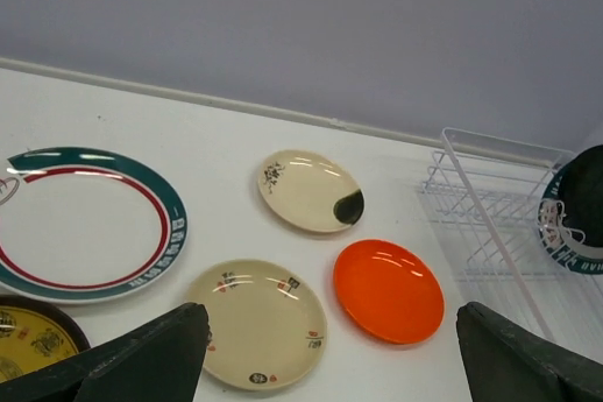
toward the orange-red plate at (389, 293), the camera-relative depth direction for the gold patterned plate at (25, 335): farther
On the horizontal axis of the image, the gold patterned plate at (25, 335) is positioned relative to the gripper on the left.
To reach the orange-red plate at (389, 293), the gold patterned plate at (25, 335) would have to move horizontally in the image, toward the right.
